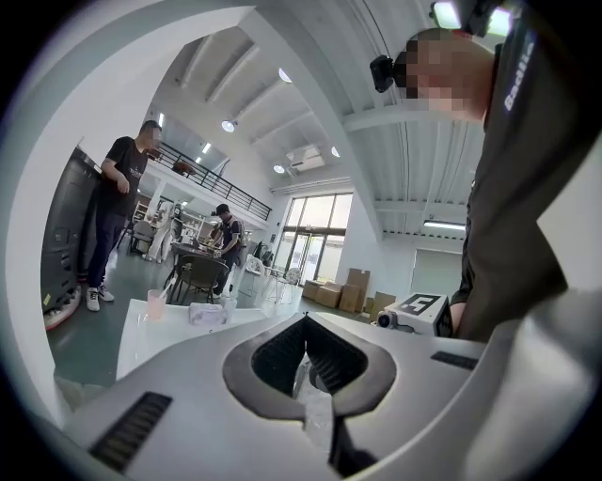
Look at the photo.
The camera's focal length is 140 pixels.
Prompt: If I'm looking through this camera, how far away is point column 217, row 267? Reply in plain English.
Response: Point column 217, row 267 has a depth from the camera of 1.31 m.

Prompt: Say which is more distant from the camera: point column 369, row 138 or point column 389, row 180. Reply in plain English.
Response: From the camera's viewpoint, the farther of point column 369, row 138 and point column 389, row 180 is point column 389, row 180.

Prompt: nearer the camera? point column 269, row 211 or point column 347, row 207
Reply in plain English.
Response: In the depth comparison of point column 269, row 211 and point column 347, row 207, the closer one is point column 347, row 207.

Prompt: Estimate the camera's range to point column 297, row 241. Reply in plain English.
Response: Seen from the camera, point column 297, row 241 lies at a depth of 6.53 m.

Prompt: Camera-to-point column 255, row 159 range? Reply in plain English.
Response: From where the picture was taken, point column 255, row 159 is about 6.28 m away.

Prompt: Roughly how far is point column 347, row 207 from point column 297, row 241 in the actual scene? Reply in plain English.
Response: Point column 347, row 207 and point column 297, row 241 sit about 2.68 m from each other.

